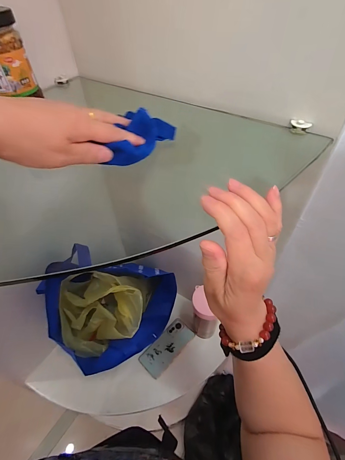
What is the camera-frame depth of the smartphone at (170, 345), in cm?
71.4
